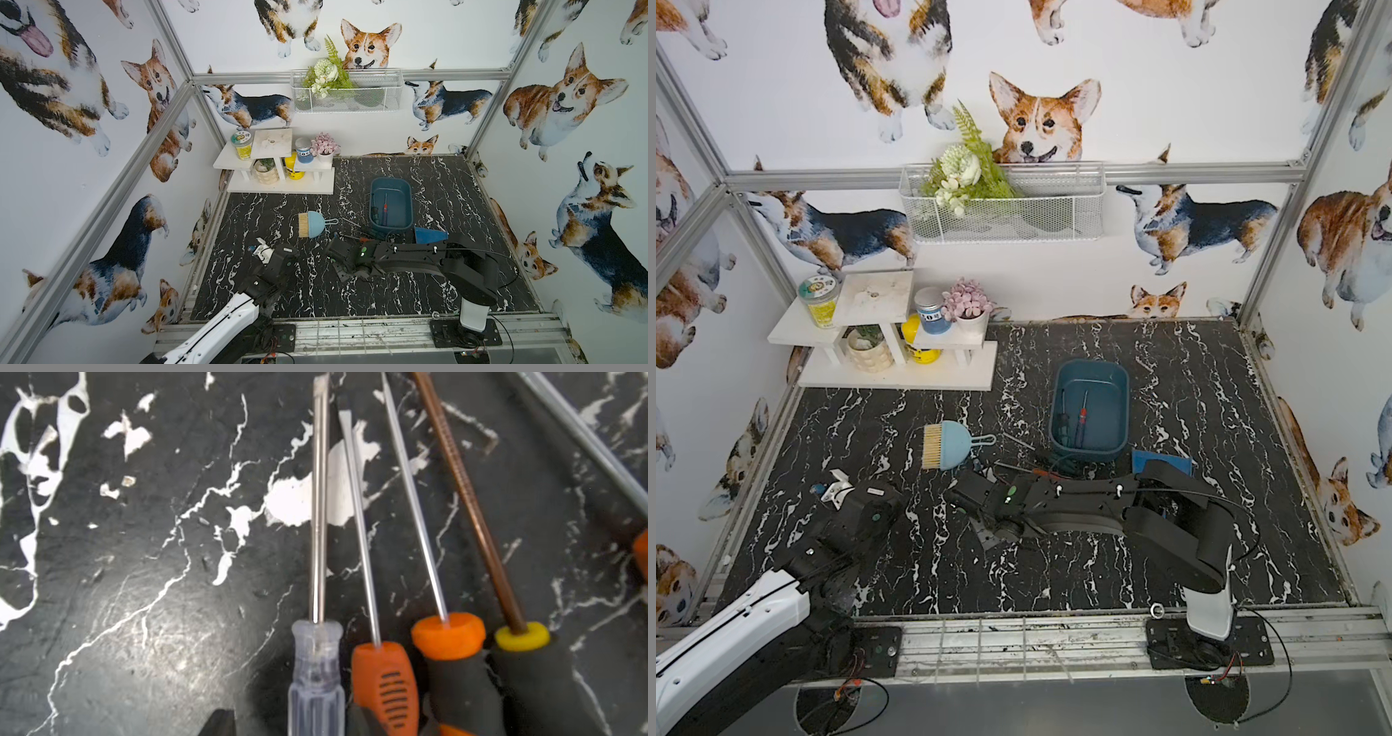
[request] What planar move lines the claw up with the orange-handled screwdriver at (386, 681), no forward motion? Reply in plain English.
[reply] The move is 1.0 inches right and 0.3 inches up.
